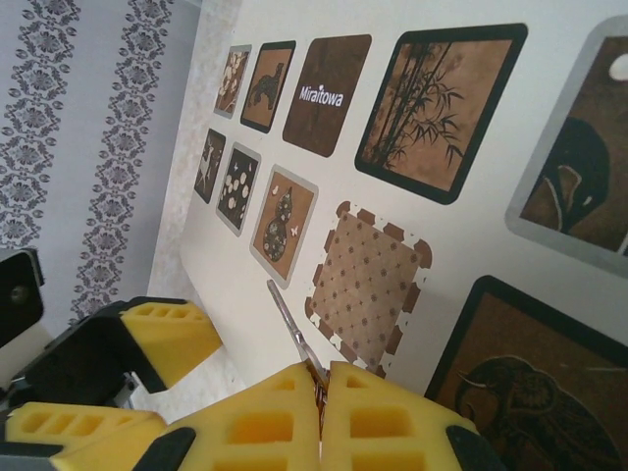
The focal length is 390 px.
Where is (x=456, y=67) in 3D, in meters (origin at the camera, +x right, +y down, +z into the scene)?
(0.033, -0.039, 0.088)

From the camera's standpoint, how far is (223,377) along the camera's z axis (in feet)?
1.196

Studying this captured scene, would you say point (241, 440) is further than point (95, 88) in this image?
No

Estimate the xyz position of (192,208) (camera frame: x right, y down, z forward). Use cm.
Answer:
(-7.5, -1.9, 23.9)

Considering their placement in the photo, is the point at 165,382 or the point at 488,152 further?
the point at 165,382

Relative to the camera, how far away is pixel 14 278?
188mm

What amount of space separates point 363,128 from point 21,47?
0.710 m

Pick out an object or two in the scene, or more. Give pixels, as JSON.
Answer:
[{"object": "key", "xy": [287, 319]}]

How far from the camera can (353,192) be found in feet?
0.364

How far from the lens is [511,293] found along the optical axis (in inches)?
2.75

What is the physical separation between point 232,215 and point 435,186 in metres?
0.119

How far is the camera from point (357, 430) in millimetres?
71

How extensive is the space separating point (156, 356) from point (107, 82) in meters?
0.594

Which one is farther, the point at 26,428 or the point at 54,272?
the point at 54,272

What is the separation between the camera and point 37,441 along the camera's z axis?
0.150 metres

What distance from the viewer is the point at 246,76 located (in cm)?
19.4

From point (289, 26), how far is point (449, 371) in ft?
0.487

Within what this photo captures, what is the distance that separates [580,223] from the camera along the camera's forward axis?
63 millimetres
